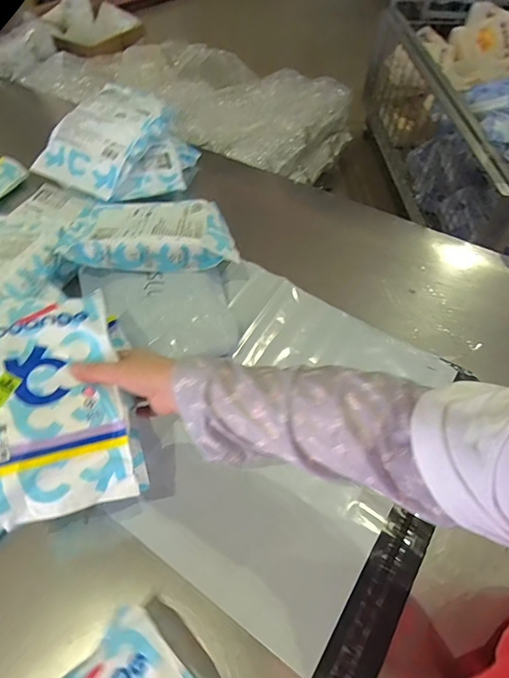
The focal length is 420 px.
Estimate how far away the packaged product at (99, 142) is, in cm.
79.3
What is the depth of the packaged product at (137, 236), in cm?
70.8
